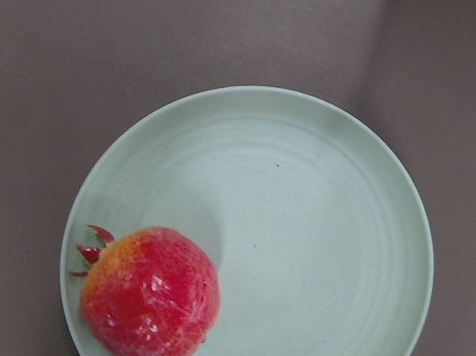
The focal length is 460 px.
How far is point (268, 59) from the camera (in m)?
0.307
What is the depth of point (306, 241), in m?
0.307
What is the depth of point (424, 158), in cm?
31.3
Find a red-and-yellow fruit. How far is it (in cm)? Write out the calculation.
Location: (149, 295)
Edge pixels: (81, 295), (219, 299)
Apparent size = √((219 - 81)² + (299 - 295)²) = 138 px
Physical size ≈ 7.6 cm
Distance = focal length × physical size / apparent size = 460 × 7.6 / 138 = 25.3 cm
